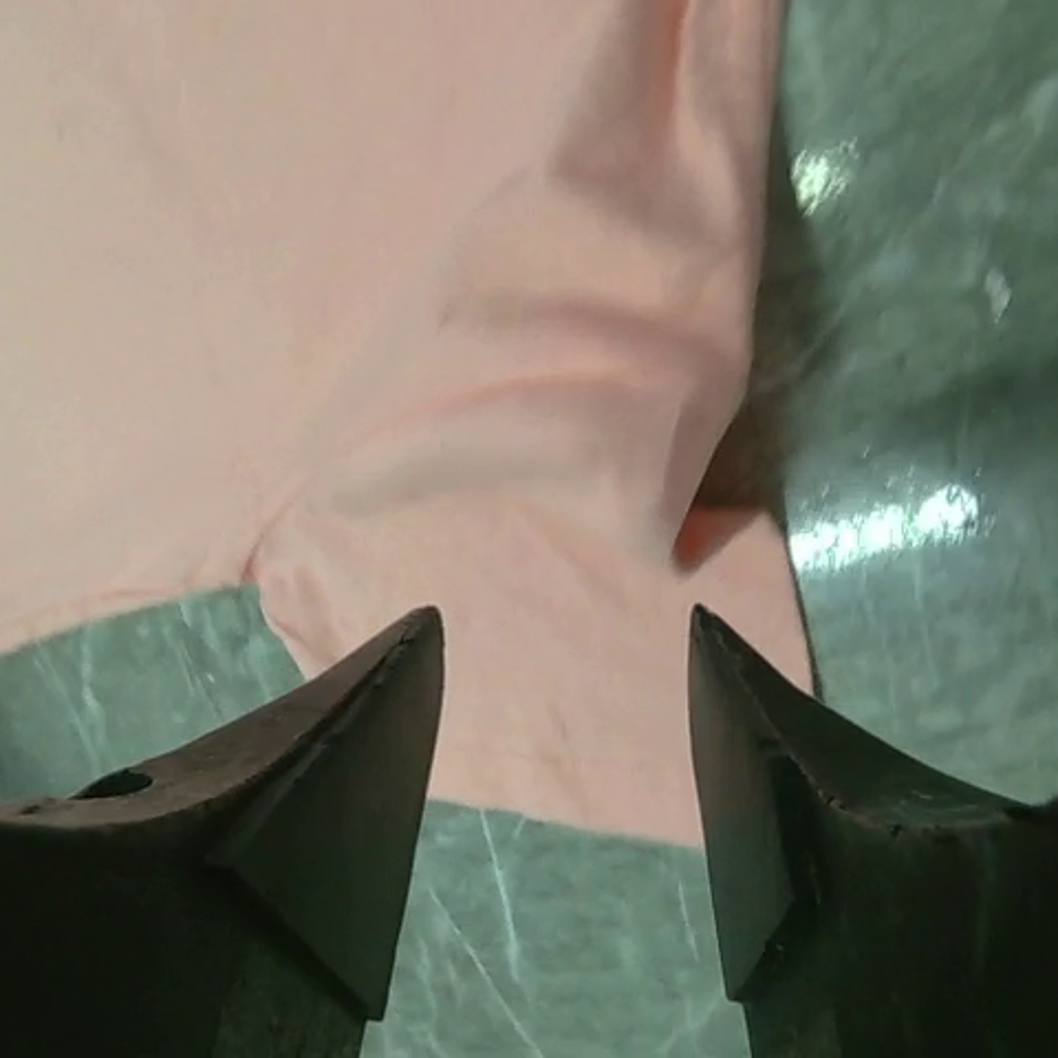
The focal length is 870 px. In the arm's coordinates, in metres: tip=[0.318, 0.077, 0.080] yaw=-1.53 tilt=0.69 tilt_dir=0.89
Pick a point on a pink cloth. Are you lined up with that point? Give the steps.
Pink cloth: at (342, 303)
Where the gripper would land if lowered vertically: (733, 494)
Error right in the picture ≈ -0.119 m
Error up in the picture ≈ 0.033 m
Picture right, in the arm's axes = (cos(yaw), sin(yaw)) = (cos(-1.53), sin(-1.53)) = (0.041, -0.999)
Picture up, in the arm's axes = (-sin(yaw), cos(yaw)) = (0.999, 0.041)
Move = error right × picture right + error up × picture up = -0.119 × (0.041, -0.999) + 0.033 × (0.999, 0.041) = (0.028, 0.120) m
Target = tip + move = (0.318, 0.077) + (0.028, 0.120) = (0.346, 0.197) m
Length of the move = √(0.028² + 0.120²) = 0.123 m
Lined up (within 0.02 m)? 0.123 ≥ 0.02, so no
